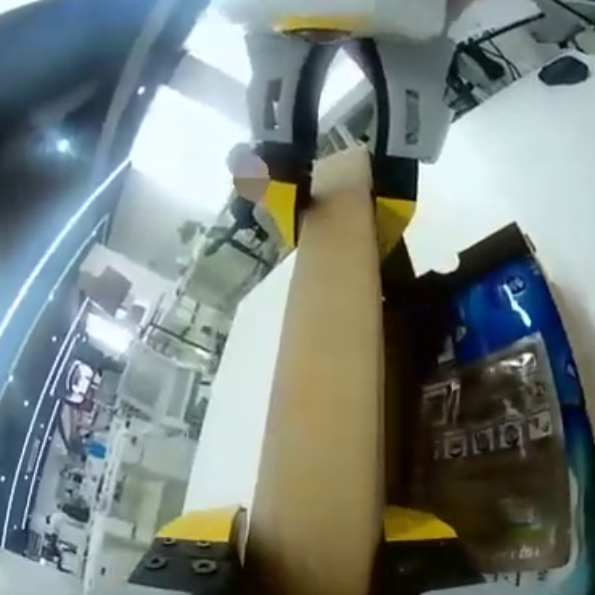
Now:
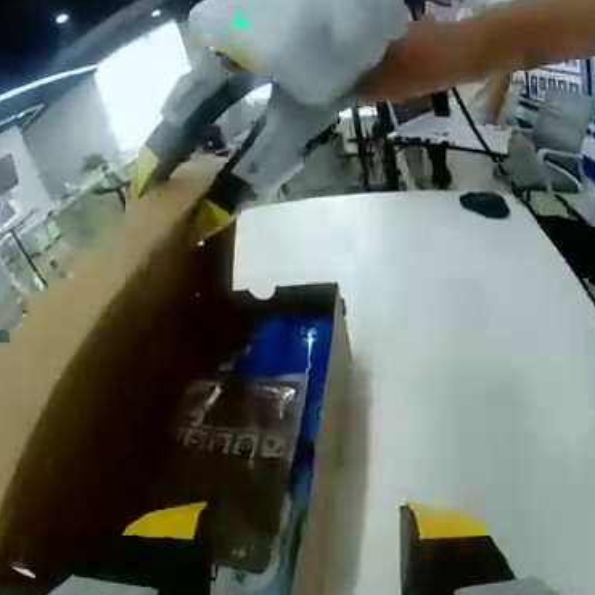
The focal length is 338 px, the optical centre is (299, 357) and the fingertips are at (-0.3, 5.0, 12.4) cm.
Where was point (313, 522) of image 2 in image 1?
out of view
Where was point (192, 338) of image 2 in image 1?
[400, 344]
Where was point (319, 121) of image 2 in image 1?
[442, 53]
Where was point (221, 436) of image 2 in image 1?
[481, 434]
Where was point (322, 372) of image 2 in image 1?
[553, 322]
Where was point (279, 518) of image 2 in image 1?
[569, 499]
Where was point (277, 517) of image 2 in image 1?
[567, 498]
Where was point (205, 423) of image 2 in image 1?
[459, 427]
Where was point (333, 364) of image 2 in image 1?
[560, 308]
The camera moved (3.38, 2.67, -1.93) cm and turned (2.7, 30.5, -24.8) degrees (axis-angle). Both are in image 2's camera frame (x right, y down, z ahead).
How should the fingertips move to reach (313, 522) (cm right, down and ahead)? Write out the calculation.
In image 1: out of view, so can't triangulate
Estimated depth ≈ 18.8 cm
Right of the camera ≈ 0.8 cm
Down from the camera ≈ 10.0 cm
Offset = (right, down, depth) - fingertips = (0.8, 10.0, 18.8) - (-0.3, 5.0, 12.4) = (1.1, 5.0, 6.4) cm
If I closed now, would that point be between the fingertips? no
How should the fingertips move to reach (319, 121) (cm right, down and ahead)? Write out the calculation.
In image 1: (442, 53)
Lens distortion: significant, but it mostly cancels in the depth
With the camera's turn undone = (442, 53) rotated by (-2.7, -30.5, 24.8) degrees = (348, 158)
Disparity in y = 158 - 121 = 37 px
Pixels from centre = 158 - 357 = -199 px
Depth = (focal length * move down - pixels from centre * move ahead) / disparity = (338 * 2.67 - (-199) * (-1.93)) / 37 = (902.46 - 384.07) / 37 = 518.39 / 37 = 14.0 cm
Right of the camera ≈ 1.0 cm
Down from the camera ≈ -11.9 cm
Offset = (right, down, depth) - fingertips = (1.0, -11.9, 14.0) - (-0.3, 5.0, 12.4) = (1.3, -16.9, 1.6) cm
If I closed now, would that point be between the fingertips? no
